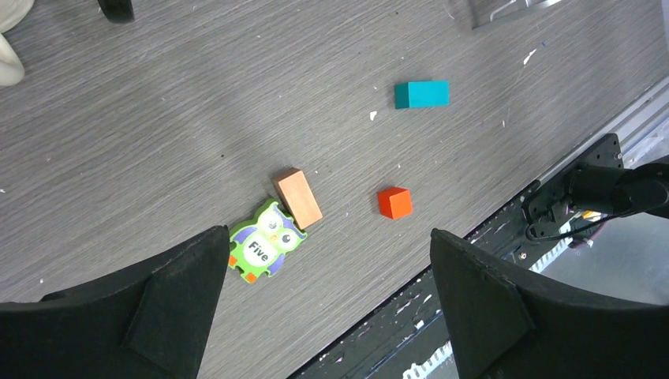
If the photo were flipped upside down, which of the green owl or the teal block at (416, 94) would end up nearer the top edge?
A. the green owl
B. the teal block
A
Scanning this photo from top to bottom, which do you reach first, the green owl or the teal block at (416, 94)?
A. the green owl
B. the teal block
B
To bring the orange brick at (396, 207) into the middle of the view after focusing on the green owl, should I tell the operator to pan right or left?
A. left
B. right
B
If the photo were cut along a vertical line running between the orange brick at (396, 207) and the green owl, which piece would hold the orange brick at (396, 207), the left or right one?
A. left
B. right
B
